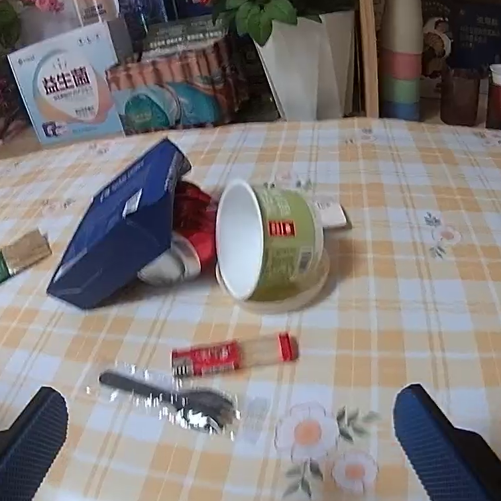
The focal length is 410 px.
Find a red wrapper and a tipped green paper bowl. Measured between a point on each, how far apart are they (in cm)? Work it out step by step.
Red wrapper: at (234, 354), depth ~ 27.9 cm
Tipped green paper bowl: at (270, 248), depth ~ 27.2 cm
Offset across the image ~ 7.6 cm
Depth offset = 27.9 - 27.2 = 0.7 cm
Total distance = sqrt(offset across the image**2 + depth offset**2) = sqrt(7.6**2 + 0.7**2) = 7.6 cm
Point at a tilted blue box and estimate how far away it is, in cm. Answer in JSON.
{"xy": [125, 234], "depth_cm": 28.6}
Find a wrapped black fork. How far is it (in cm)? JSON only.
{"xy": [171, 401], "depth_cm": 26.7}
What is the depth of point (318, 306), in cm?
31.1
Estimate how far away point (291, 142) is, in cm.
54.0
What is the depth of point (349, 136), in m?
0.527
